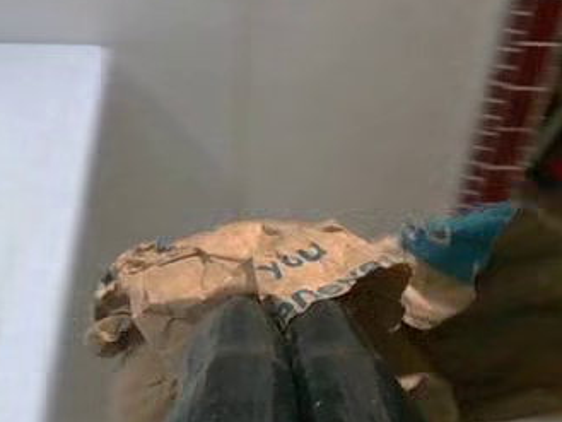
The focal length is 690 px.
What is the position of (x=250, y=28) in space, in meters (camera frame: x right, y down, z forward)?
(-0.039, -0.218, 0.856)

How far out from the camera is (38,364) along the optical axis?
279mm

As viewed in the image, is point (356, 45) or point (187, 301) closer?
point (187, 301)

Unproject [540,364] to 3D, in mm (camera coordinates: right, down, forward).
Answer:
(45, 27, 123)

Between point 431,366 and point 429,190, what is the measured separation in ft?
2.831

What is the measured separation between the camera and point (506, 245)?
11.6cm

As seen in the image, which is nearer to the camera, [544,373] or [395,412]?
[395,412]

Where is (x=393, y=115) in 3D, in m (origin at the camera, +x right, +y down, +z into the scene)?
(0.142, -0.120, 0.918)

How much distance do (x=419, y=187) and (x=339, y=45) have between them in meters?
0.222

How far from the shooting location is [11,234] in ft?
1.257

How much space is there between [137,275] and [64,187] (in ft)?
1.111

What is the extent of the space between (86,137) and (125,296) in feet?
1.398

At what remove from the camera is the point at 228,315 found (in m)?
0.093

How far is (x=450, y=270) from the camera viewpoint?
0.386 ft

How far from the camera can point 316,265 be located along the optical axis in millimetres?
112

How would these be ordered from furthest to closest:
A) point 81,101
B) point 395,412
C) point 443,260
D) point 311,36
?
point 311,36, point 81,101, point 443,260, point 395,412

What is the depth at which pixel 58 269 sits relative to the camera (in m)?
0.354

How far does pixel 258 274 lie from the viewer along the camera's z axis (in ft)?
0.365

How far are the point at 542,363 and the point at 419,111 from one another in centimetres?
82.3

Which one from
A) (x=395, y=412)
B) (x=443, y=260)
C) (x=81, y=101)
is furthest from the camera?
(x=81, y=101)

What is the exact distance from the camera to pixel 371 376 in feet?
0.240

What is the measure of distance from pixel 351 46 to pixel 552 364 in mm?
793

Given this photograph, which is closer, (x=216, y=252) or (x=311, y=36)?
(x=216, y=252)
